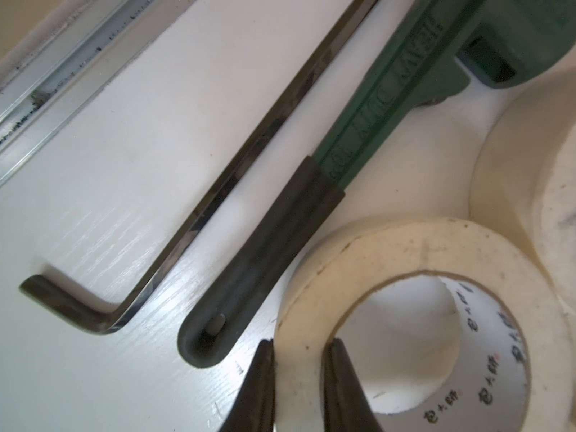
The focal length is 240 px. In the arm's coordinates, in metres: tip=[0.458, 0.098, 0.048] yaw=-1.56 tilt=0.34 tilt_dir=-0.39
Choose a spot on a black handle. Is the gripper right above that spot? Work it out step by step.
Black handle: at (216, 321)
Where the gripper would land: (301, 350)
Error right in the image ≈ -0.037 m
Error up in the image ≈ -0.002 m
Image right, in the arm's axes = (cos(yaw), sin(yaw)) = (cos(-1.56), sin(-1.56)) = (0.011, -1.000)
Image up, in the arm's axes = (-sin(yaw), cos(yaw)) = (1.000, 0.011)
Move = error right × image right + error up × image up = -0.037 × (0.011, -1.000) + (-0.002) × (1.000, 0.011) = (-0.002, 0.037) m
Target = tip + move = (0.458, 0.098) + (-0.002, 0.037) = (0.456, 0.135) m
Distance to move = √((-0.002)² + 0.037²) = 0.037 m
Lined up (within 0.02 m)? 0.037 ≥ 0.02, so no
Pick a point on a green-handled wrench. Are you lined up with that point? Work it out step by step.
Green-handled wrench: at (507, 38)
Where the gripper would land: (301, 350)
Error right in the image ≈ 0.082 m
Error up in the image ≈ 0.113 m
Image right, in the arm's axes = (cos(yaw), sin(yaw)) = (cos(-1.56), sin(-1.56)) = (0.011, -1.000)
Image up, in the arm's axes = (-sin(yaw), cos(yaw)) = (1.000, 0.011)
Move = error right × image right + error up × image up = 0.082 × (0.011, -1.000) + 0.113 × (1.000, 0.011) = (0.114, -0.081) m
Target = tip + move = (0.458, 0.098) + (0.114, -0.081) = (0.572, 0.017) m
Distance to move = √(0.114² + (-0.081)²) = 0.140 m
Lined up (within 0.02 m)? 0.140 ≥ 0.02, so no
